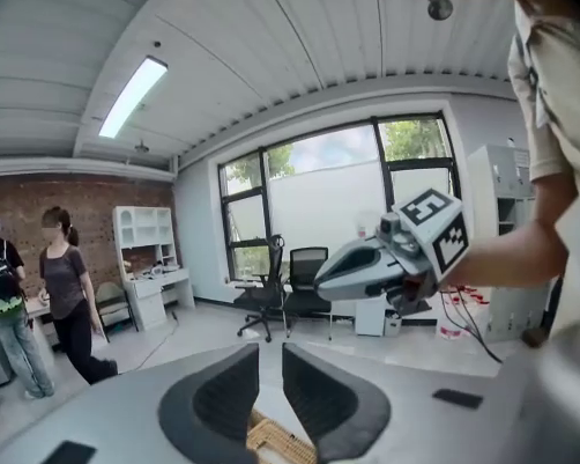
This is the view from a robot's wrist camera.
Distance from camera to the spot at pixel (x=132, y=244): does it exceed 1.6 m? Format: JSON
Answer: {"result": true}
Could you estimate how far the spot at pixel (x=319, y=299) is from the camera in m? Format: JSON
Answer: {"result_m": 1.76}
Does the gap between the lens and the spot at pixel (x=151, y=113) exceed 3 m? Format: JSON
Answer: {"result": false}
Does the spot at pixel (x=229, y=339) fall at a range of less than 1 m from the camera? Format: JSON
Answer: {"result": false}
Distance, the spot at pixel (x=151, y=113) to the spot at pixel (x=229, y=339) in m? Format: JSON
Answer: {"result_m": 2.97}
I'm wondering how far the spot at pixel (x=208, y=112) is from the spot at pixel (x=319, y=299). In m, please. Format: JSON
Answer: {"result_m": 2.70}
